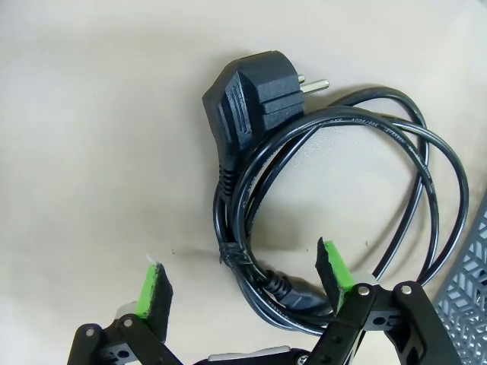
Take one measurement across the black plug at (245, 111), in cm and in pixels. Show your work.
True span ≈ 3.0 cm
Endpoints: (213, 83), (268, 132)
Span in pixels = √((268 − 213)² + (132 − 83)²) = 74 px
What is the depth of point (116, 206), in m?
0.14
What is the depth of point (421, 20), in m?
0.12
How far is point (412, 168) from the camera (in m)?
0.16
